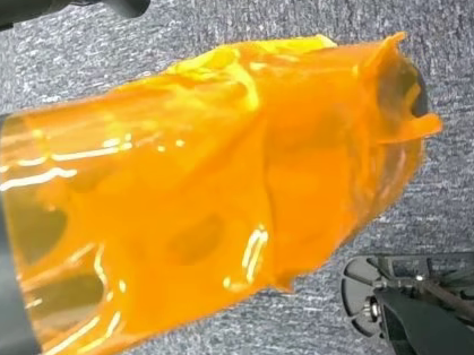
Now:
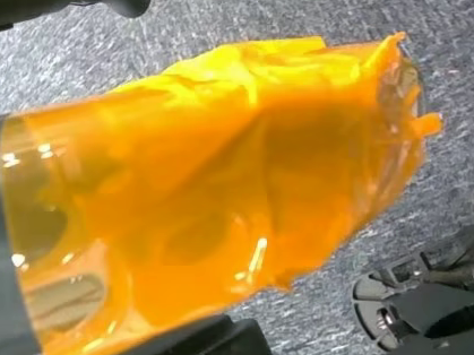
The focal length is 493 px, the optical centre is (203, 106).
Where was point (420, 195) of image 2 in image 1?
[447, 201]
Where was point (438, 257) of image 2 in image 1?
[442, 265]
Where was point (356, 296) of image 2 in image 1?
[347, 272]
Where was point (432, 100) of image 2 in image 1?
out of view
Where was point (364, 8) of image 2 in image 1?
out of view
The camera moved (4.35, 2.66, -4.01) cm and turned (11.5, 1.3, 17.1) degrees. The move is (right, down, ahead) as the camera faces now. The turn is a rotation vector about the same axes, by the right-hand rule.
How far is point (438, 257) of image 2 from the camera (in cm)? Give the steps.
In image 1: (442, 265)
Lens distortion: small
Corrected for the turn = (442, 265) rotated by (-11.5, -1.3, -17.1) degrees = (499, 295)
Parallax in x = 499 − 438 = 61 px
Pixels from centre = 499 − 203 = 296 px
Depth = (focal length × move right − pixels from centre × move ahead) / parallax = (493 × 4.35 − 296 × (-4.01)) / 61 = (2144.55 − (-1186.96)) / 61 = 3331.51 / 61 = 54.6 cm
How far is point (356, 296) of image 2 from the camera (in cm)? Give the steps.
In image 1: (347, 272)
Lens distortion: small
Corrected for the turn = (347, 272) rotated by (-11.5, -1.3, -17.1) degrees = (407, 334)
Parallax in x = 407 − 356 = 51 px
Pixels from centre = 407 − 203 = 204 px
Depth = (focal length × move right − pixels from centre × move ahead) / parallax = (493 × 4.35 − 204 × (-4.01)) / 51 = (2144.55 − (-818.04)) / 51 = 2962.59 / 51 = 58.1 cm
